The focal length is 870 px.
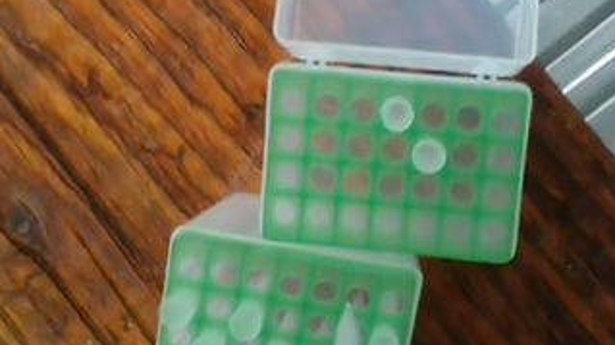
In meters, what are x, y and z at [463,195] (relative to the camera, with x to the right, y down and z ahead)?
(0.074, 0.011, 0.407)

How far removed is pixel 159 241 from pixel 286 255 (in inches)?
6.45

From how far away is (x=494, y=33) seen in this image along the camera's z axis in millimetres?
430

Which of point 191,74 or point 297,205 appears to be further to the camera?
point 191,74

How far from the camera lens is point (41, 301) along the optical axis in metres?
0.59

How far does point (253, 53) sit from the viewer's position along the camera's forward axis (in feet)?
1.79

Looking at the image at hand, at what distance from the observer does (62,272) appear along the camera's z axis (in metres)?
0.58

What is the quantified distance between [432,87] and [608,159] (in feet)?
0.60

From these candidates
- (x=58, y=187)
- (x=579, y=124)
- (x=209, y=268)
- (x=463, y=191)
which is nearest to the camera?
(x=463, y=191)

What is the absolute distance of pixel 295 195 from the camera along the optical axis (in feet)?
1.38

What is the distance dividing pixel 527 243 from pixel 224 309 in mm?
210

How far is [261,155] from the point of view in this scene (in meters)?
0.56

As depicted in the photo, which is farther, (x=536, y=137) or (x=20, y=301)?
(x=20, y=301)

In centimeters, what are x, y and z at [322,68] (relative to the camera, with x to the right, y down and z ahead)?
(0.7, -4.9, 41.1)

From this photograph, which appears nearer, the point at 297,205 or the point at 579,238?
the point at 297,205

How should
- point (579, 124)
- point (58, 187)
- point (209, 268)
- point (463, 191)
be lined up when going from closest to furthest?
1. point (463, 191)
2. point (209, 268)
3. point (579, 124)
4. point (58, 187)

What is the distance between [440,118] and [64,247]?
29.0 centimetres

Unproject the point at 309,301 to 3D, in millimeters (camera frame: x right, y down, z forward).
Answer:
(1, 64, 431)

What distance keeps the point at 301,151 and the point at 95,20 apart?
0.681ft

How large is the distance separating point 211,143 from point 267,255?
0.473ft

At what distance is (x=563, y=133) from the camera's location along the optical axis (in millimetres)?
531

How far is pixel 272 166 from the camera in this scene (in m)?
0.42

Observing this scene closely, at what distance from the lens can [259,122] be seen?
552 mm
